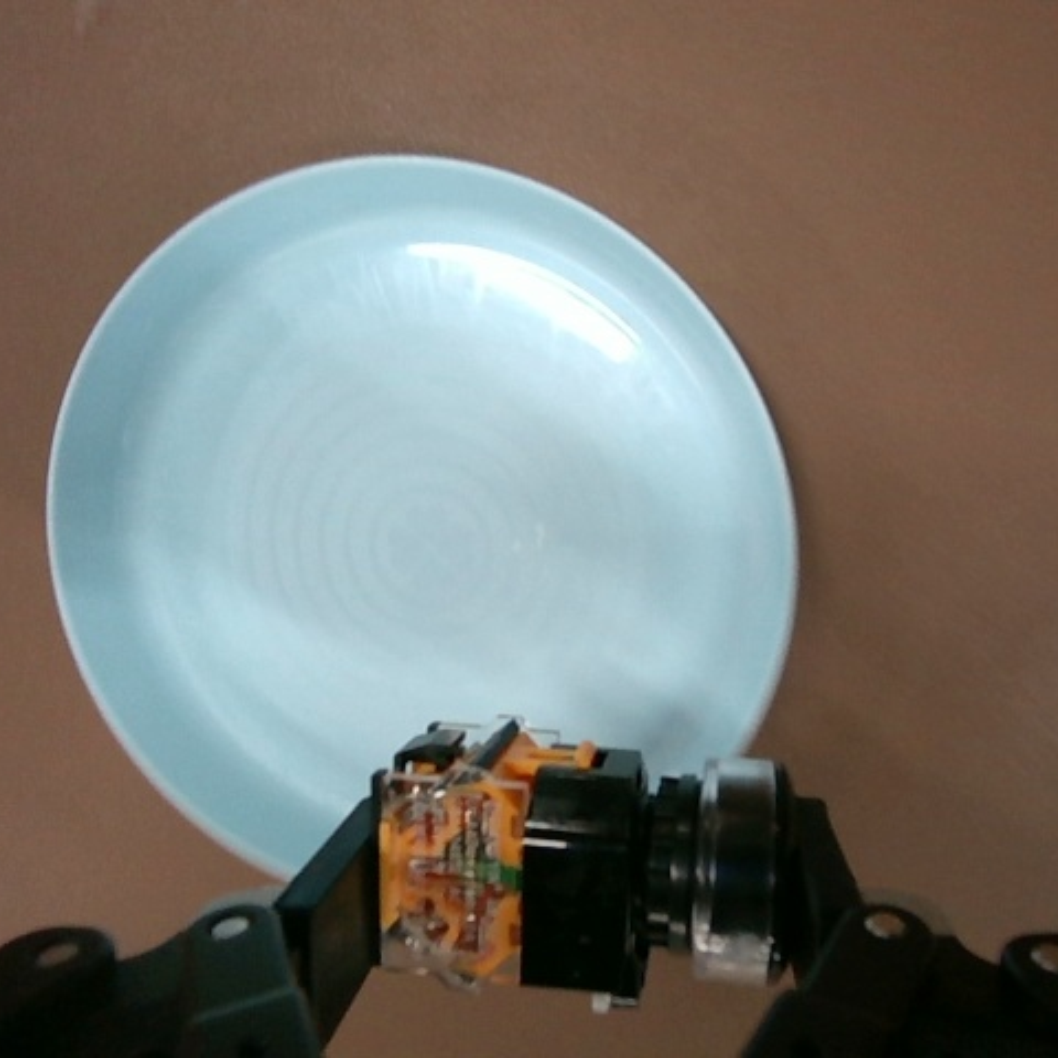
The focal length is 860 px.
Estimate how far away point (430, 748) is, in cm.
14.5
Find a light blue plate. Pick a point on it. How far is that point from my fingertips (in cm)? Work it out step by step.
Where the fingertips would meet: at (588, 861), depth ≈ 16.4 cm
Light blue plate: at (411, 452), depth ≈ 21.3 cm
Ahead = object depth − fingertip depth = 21.3 − 16.4 = 4.9 cm
Right of the fingertips ≈ -4.7 cm
Down from the fingertips ≈ -8.4 cm
Distance = √(ahead² + right² + down²) = √(4.9² + (-4.7)² + (-8.4)²) = 10.8 cm
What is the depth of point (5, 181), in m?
0.214
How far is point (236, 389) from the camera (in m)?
0.213
